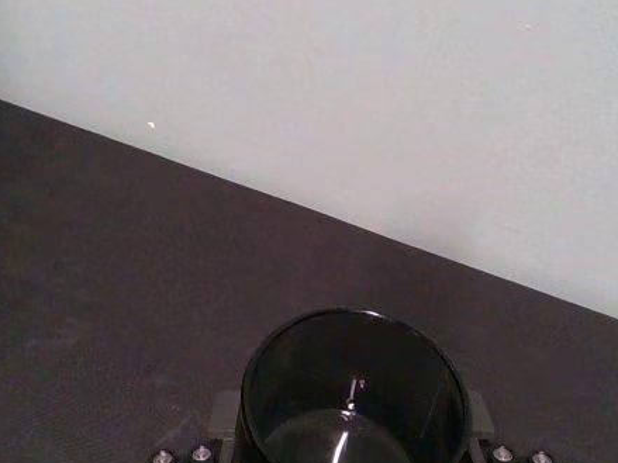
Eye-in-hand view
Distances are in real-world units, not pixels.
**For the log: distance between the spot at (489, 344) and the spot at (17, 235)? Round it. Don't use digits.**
twenty-five centimetres

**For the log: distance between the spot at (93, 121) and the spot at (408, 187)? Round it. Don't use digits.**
twenty-one centimetres

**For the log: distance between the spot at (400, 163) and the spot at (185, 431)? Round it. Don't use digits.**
seventeen centimetres

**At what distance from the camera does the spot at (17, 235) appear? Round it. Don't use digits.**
twenty-nine centimetres

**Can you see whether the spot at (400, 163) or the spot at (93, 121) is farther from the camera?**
the spot at (93, 121)

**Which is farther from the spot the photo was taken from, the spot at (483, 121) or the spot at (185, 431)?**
the spot at (483, 121)

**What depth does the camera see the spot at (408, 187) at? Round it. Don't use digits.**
thirty-one centimetres

